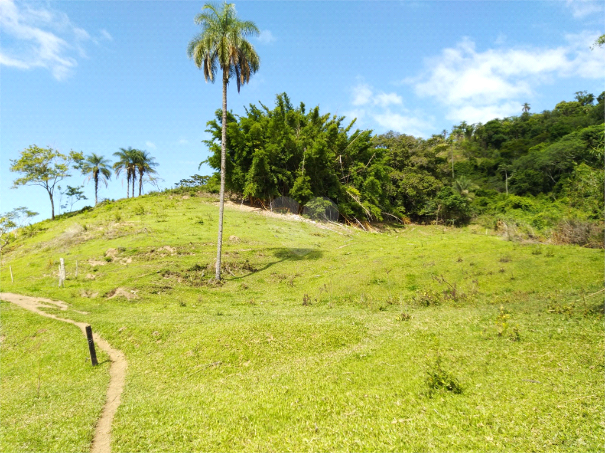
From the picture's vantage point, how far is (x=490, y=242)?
20094 mm

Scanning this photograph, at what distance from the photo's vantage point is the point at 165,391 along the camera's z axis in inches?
312

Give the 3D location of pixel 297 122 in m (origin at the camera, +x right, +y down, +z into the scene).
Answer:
(-0.71, -14.68, 44.22)

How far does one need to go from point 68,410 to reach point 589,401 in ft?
34.2

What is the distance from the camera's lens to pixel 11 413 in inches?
299

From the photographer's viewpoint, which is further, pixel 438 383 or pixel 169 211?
pixel 169 211

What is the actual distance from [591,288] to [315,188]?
31.8 m

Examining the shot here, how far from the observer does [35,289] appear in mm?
19219

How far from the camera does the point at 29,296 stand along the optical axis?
17.6 m

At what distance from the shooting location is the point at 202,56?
19281mm

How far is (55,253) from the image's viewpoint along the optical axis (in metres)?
26.6

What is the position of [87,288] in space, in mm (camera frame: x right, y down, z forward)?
(-12656, 3628, 18359)

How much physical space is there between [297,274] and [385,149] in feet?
108

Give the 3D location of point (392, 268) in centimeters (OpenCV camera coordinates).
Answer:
(516, 242, 1791)

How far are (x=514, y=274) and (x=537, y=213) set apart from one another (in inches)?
1622

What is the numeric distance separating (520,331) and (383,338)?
12.0 ft

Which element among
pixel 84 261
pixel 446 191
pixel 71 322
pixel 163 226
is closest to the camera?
pixel 71 322

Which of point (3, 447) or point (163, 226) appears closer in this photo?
point (3, 447)

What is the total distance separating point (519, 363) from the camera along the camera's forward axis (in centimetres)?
677

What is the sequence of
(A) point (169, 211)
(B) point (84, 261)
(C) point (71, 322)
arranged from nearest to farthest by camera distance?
(C) point (71, 322) < (B) point (84, 261) < (A) point (169, 211)

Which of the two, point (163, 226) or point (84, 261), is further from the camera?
point (163, 226)

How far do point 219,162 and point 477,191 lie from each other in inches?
1864

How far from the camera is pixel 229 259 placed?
22.9 metres
